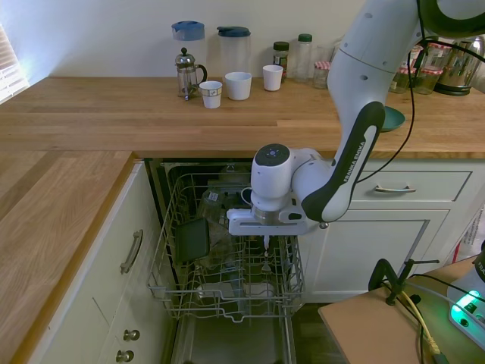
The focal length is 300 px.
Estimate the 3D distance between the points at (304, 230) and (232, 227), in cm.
17.9
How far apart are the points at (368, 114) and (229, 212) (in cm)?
38.7
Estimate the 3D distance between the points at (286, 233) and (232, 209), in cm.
15.5
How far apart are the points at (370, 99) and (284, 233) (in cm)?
39.0
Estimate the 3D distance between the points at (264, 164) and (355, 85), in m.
0.218
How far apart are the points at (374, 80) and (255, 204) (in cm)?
34.0
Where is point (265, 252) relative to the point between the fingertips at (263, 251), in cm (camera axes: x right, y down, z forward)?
0.5, 0.1, -1.4
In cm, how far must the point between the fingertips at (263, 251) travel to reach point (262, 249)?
2.6
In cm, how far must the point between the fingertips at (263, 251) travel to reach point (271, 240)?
6.7
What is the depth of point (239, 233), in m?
0.758
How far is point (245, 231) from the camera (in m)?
0.754
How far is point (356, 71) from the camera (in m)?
0.475
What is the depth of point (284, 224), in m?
0.737
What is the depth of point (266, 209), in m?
0.667
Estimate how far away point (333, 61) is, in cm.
51.1
